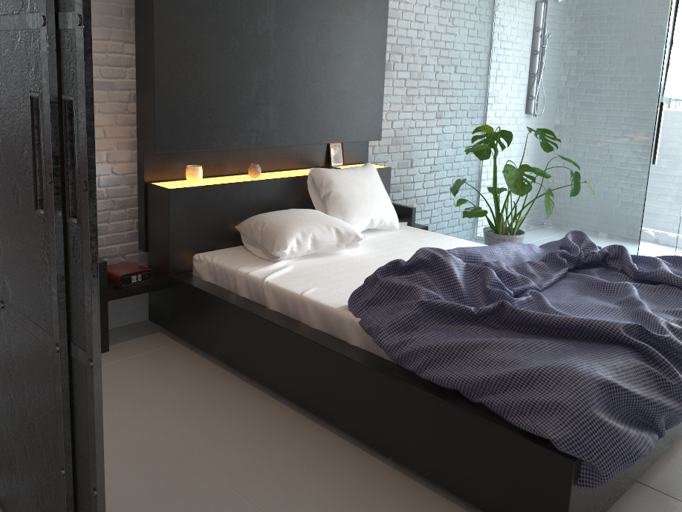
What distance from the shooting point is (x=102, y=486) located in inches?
61.8

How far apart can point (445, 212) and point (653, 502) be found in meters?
3.36

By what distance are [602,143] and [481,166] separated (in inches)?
42.1

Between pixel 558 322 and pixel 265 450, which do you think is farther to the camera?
pixel 265 450

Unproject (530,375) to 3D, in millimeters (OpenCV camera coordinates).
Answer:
(577, 362, 2026)

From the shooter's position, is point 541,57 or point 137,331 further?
point 541,57

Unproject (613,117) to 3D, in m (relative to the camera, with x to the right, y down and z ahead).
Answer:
(2.00, -1.01, 4.75)

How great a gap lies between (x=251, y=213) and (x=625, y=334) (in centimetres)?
208

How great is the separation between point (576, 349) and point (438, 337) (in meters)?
0.46

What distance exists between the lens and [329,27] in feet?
12.5

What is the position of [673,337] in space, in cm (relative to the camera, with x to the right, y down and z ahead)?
(110, 27, 218)

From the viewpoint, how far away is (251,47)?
3468mm

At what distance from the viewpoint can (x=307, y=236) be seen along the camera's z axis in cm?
328

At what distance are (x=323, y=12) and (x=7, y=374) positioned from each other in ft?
8.91

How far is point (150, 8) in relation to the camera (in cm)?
305

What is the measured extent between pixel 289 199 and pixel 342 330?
1334mm

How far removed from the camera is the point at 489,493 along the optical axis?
6.87ft

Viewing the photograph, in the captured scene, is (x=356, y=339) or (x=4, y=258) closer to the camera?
(x=4, y=258)

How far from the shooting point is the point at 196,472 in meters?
2.32

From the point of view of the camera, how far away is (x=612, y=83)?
15.4 ft

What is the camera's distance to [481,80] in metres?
5.37

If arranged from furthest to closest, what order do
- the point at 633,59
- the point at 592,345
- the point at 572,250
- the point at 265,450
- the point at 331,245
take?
the point at 633,59
the point at 331,245
the point at 572,250
the point at 265,450
the point at 592,345

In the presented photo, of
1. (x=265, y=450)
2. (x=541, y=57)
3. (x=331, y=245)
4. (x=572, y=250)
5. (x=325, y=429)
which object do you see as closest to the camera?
(x=265, y=450)
